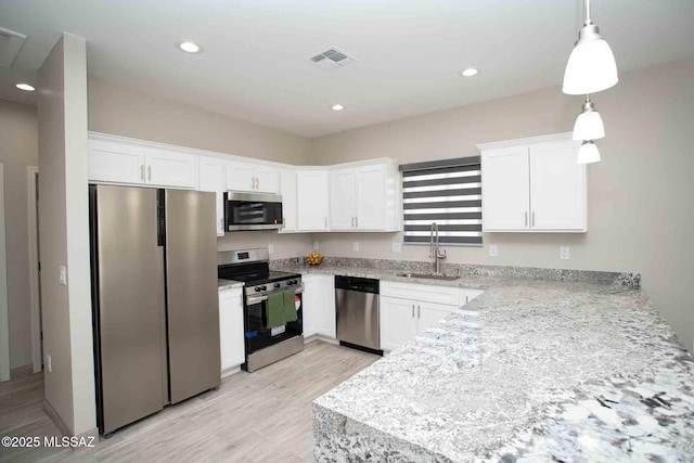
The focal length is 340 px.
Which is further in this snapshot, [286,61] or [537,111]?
[537,111]

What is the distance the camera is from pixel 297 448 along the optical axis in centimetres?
229

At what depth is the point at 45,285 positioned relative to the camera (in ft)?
8.75

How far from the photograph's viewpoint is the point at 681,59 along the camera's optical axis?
2729 mm

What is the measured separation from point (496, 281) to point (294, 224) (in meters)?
2.44

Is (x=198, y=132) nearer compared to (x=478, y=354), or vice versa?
(x=478, y=354)

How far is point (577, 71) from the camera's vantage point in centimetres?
120

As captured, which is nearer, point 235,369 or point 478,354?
point 478,354

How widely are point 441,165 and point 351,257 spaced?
1690 millimetres

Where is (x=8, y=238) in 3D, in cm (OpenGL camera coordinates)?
(-333, -6, -338)

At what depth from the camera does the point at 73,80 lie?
7.55ft

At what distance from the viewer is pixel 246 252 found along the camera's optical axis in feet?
13.6

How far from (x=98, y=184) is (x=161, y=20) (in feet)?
3.90

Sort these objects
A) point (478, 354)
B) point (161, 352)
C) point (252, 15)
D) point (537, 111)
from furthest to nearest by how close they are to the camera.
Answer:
point (537, 111)
point (161, 352)
point (252, 15)
point (478, 354)

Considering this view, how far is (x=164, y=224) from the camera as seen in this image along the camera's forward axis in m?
2.70

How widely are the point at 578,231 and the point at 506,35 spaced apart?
1717 mm

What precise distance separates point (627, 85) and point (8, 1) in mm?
4400

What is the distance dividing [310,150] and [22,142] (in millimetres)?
3233

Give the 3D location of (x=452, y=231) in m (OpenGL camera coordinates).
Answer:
(1.20, 0.00, -3.91)

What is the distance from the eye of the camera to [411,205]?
13.8 ft

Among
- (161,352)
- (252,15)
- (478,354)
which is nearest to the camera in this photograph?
(478,354)

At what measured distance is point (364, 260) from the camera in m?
4.56

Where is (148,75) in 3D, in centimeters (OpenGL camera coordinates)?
(-168, 132, -291)
